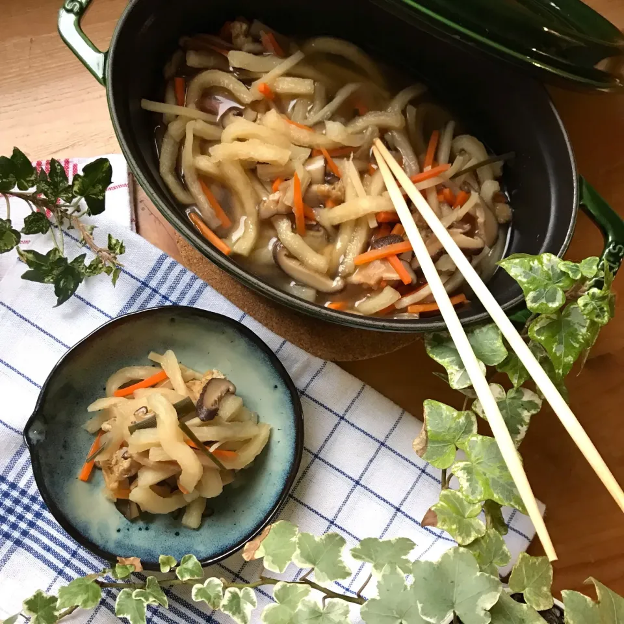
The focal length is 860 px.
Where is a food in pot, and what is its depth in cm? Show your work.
Pixel: (322, 169)
Opposite edges: (166, 81), (493, 266)
Size in pixels = sqrt((493 - 166)^2 + (266 - 81)^2) = 376 px
Physical size: about 21.6 cm
Depth = focal length * physical size / size in pixels = 860 * 21.6 / 376 = 49.4 cm
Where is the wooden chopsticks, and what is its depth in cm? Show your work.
Pixel: (464, 342)
Opposite edges: (379, 143), (552, 559)
Size in pixels = sqrt((552 - 379)^2 + (559 - 143)^2) = 451 px
Physical size: about 21.6 cm
Depth = focal length * physical size / size in pixels = 860 * 21.6 / 451 = 41.2 cm
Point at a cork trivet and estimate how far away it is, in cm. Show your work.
Pixel: (294, 320)
Opposite edges: (181, 262), (392, 351)
Size in pixels = sqrt((392 - 181)^2 + (351 - 262)^2) = 229 px
Physical size: about 13.1 cm
Depth = focal length * physical size / size in pixels = 860 * 13.1 / 229 = 49.2 cm
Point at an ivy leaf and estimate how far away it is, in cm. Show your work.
Pixel: (486, 474)
Opposite edges: (465, 442), (523, 513)
Size in pixels = sqrt((523 - 465)^2 + (513 - 442)^2) = 92 px
Physical size: about 4.2 cm
Depth = focal length * physical size / size in pixels = 860 * 4.2 / 92 = 39.3 cm
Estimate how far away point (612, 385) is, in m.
0.506
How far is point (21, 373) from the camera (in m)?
0.479
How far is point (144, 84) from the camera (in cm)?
48.5
